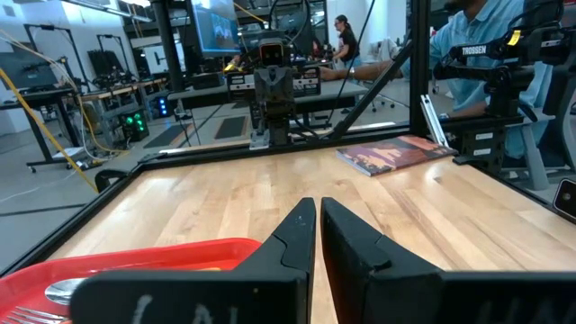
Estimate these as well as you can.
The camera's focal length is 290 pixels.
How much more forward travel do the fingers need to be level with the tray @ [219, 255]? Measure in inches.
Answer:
The forward offset of the tray @ [219, 255] from the gripper's fingertips along the approach axis is 8.9 in.
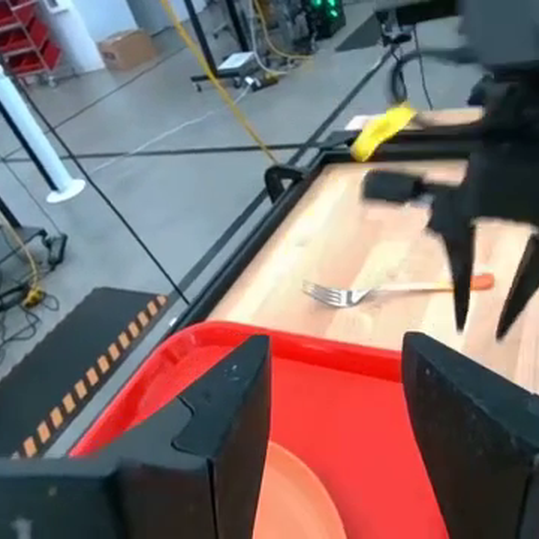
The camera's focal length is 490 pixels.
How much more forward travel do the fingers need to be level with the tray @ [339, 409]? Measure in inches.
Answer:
The forward offset of the tray @ [339, 409] from the gripper's fingertips along the approach axis is 11.2 in.
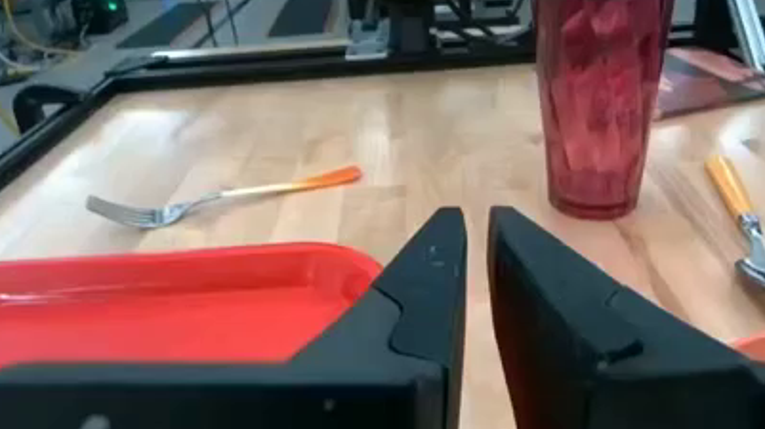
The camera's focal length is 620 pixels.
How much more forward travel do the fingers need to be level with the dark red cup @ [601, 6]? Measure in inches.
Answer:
The forward offset of the dark red cup @ [601, 6] from the gripper's fingertips along the approach axis is 10.9 in.
